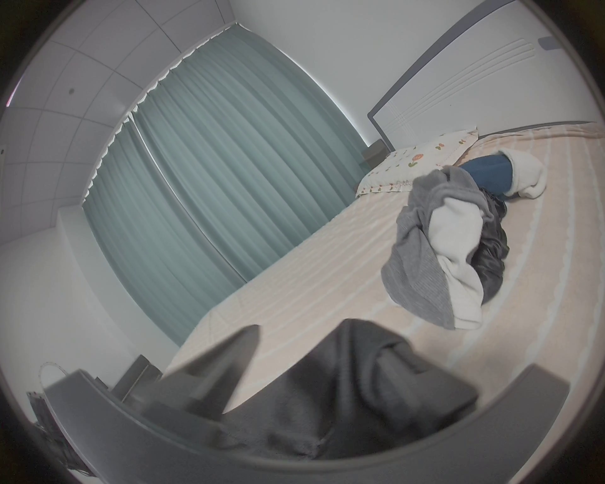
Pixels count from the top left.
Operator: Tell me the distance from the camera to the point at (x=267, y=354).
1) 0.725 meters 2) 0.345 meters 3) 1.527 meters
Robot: 2)
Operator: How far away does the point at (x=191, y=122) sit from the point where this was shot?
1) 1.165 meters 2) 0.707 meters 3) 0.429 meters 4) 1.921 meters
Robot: 1)
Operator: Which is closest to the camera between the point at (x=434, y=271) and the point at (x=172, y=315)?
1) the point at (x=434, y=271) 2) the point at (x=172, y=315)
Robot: 1)
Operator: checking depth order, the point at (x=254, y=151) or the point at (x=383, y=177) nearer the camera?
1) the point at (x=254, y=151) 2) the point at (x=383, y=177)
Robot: 2)
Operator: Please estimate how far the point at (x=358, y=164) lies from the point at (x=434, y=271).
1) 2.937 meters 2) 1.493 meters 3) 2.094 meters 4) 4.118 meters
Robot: 2)
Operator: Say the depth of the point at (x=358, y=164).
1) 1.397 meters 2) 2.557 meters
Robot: 1)
